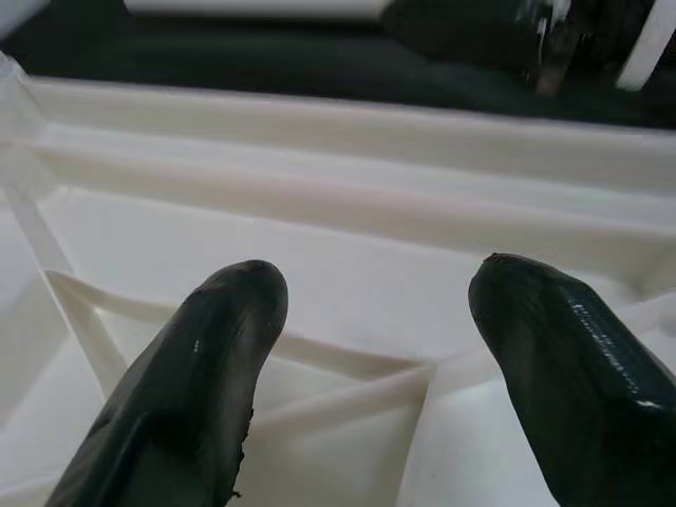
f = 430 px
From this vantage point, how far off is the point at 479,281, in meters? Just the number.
0.098

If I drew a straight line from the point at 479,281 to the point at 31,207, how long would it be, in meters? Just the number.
0.226

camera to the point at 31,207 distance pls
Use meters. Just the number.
0.217

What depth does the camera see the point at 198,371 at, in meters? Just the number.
0.061

